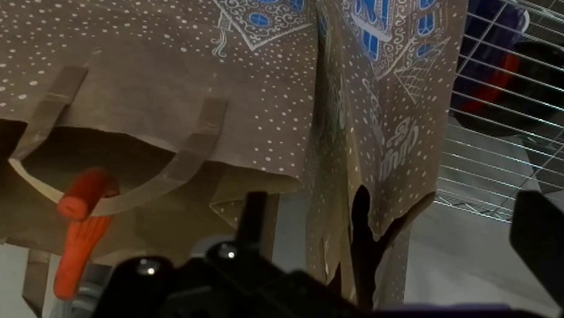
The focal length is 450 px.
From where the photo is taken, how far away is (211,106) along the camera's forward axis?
0.384 meters

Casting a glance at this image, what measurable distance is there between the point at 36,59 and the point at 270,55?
0.204 meters

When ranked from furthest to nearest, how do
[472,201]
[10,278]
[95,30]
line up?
[472,201] → [10,278] → [95,30]

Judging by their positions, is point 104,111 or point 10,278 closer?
point 104,111

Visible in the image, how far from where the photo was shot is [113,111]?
35.4 cm

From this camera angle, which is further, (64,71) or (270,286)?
(64,71)

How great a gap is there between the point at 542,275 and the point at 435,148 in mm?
212

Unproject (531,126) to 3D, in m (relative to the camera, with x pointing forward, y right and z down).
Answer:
(0.955, 0.545, -0.072)

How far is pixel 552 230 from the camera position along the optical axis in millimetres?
130

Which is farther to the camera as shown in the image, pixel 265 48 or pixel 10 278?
pixel 10 278

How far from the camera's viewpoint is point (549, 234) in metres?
0.131

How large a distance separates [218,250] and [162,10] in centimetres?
40.3

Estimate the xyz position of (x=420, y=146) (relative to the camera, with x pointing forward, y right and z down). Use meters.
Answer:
(0.356, 0.111, -0.010)

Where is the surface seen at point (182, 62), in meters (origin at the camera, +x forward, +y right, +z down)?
(0.421, -0.091, -0.088)

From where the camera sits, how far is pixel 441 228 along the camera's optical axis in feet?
3.408

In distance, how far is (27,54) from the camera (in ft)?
1.245

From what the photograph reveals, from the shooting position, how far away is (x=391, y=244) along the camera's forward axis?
0.343m

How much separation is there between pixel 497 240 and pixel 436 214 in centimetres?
17.8

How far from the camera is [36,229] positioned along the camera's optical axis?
0.459 meters

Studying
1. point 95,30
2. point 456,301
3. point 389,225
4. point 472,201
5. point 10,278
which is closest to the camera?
point 389,225

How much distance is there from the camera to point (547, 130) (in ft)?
3.286

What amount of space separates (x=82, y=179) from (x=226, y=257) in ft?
0.603

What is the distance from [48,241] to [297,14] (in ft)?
1.179
